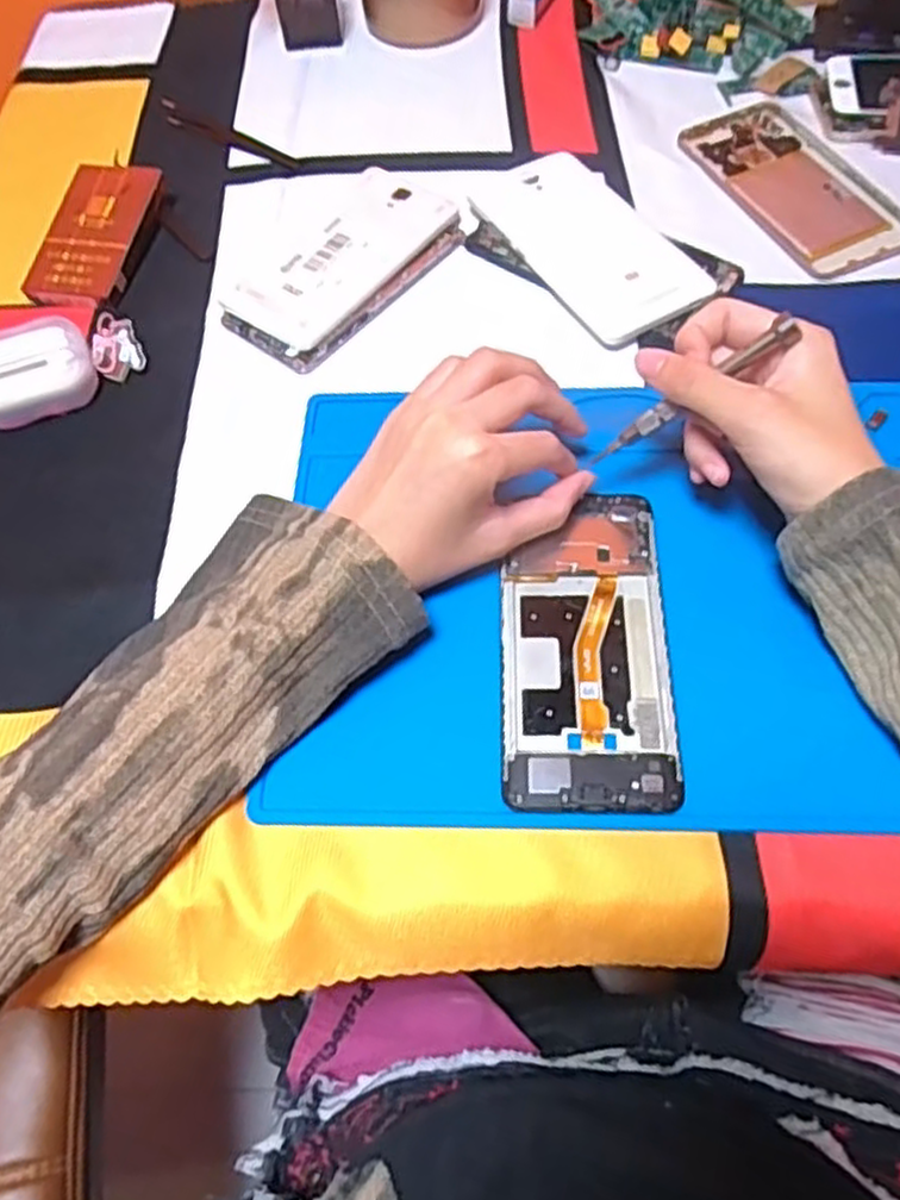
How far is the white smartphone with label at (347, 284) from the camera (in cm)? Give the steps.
Opposite edges: (252, 345), (435, 191)
Physical size parallel to the image plane ≈ 14.1 cm
Apparent size = √((435 - 252)² + (345 - 191)²) = 239 px
Focal length ≈ 850 px
Distance = focal length · physical size / apparent size = 850 · 14.1 / 239 = 50.1 cm
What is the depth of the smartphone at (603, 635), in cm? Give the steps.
Opposite edges: (589, 496), (595, 814)
Physical size parallel to the image plane ≈ 13.8 cm
Apparent size = √((595 - 589)² + (814 - 496)²) = 318 px
Distance = focal length · physical size / apparent size = 850 · 13.8 / 318 = 36.9 cm
